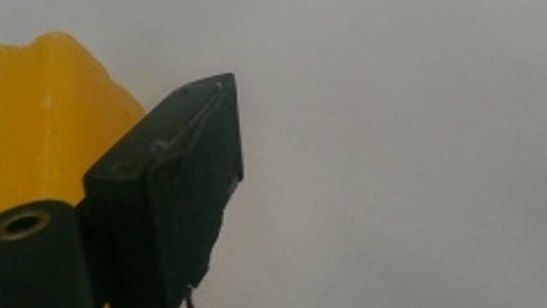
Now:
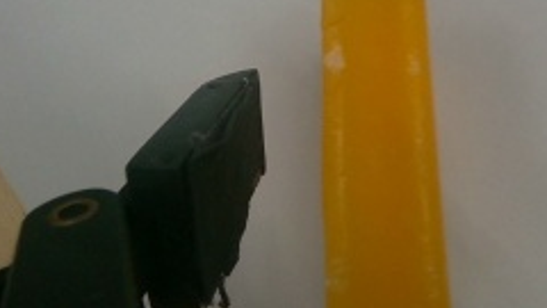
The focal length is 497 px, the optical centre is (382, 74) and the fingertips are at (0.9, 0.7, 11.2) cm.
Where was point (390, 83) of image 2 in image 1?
[34, 121]
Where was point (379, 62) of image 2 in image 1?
[26, 107]
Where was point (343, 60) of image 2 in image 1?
out of view
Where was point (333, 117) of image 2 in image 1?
out of view
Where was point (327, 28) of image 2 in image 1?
out of view
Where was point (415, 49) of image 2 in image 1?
[52, 89]
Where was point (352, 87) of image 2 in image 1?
out of view
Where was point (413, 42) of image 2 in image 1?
[51, 84]
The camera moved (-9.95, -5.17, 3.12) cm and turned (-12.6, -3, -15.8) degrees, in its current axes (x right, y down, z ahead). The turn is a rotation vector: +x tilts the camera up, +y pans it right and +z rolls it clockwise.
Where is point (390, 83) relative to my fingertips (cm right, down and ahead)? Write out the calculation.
Match in image 1: (34, 121)
Lens distortion: small
Without the rotation = (34, 121) rotated by (12.6, 3, 15.8) degrees = (79, -80)
Shift in x = 79 - 390 = -311 px
Pixels from centre = 79 - 382 = -303 px
Depth = (focal length · move right - pixels from centre · move ahead) / shift = (497 · (-9.95) - (-303) · 3.12) / (-311) = (-4945.15 - (-945.36)) / (-311) = -3999.79 / (-311) = 12.9 cm
Right of the camera = (x - centre x) · depth / focal length = (390 - 382) · 12.9 / 497 = 0.2 cm
Down from the camera = (y - centre y) · depth / focal length = (83 - 74) · 12.9 / 497 = 0.2 cm
From the fingertips = (right, down, depth) - fingertips = (0.2, 0.2, 12.9) - (0.9, 0.7, 11.2) = (-0.7, -0.5, 1.7) cm
Between the fingers? no
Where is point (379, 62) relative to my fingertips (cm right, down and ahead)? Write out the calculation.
Match in image 1: (26, 107)
Lens distortion: small
Without the rotation = (26, 107) rotated by (12.6, 3, 15.8) degrees = (73, -96)
Shift in x = 73 - 379 = -306 px
Pixels from centre = 73 - 382 = -309 px
Depth = (focal length · move right - pixels from centre · move ahead) / shift = (497 · (-9.95) - (-309) · 3.12) / (-306) = (-4945.15 - (-964.08)) / (-306) = -3981.07 / (-306) = 13.0 cm
Right of the camera = (x - centre x) · depth / focal length = (379 - 382) · 13.0 / 497 = -0.1 cm
Down from the camera = (y - centre y) · depth / focal length = (62 - 74) · 13.0 / 497 = -0.3 cm
From the fingertips = (right, down, depth) - fingertips = (-0.1, -0.3, 13.0) - (0.9, 0.7, 11.2) = (-1.0, -1.0, 1.8) cm
Between the fingers? no
